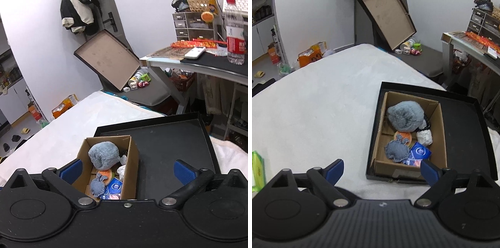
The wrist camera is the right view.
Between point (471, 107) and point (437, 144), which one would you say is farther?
point (471, 107)

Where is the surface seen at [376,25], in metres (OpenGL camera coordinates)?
(-0.003, 0.552, -0.658)

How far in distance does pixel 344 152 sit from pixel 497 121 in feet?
2.989

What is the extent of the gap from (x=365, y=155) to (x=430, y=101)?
0.221 meters

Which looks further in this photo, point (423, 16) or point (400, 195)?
point (423, 16)

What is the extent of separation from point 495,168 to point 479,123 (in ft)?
0.630

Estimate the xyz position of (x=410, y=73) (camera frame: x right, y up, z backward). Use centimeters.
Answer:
(14.8, 21.9, -58.3)

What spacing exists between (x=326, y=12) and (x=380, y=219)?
1.687 m

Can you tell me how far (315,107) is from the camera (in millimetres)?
456

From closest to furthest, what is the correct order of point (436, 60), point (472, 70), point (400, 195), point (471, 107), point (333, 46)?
point (400, 195) → point (471, 107) → point (472, 70) → point (436, 60) → point (333, 46)

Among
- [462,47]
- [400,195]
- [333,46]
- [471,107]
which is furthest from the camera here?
[333,46]

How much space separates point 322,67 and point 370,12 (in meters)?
0.408

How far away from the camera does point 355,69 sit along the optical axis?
1.953 ft

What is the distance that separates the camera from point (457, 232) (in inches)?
1.37

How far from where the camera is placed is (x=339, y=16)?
3.972 ft

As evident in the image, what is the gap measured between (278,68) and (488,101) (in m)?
1.766

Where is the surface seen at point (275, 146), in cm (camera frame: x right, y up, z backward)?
(-31.4, -6.9, -35.8)

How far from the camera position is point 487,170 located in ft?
1.081

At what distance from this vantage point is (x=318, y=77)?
1.842 ft

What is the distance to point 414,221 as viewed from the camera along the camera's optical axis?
46mm

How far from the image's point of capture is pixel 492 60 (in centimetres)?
32.8

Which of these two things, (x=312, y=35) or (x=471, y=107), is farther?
(x=312, y=35)

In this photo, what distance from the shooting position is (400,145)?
33.4 centimetres
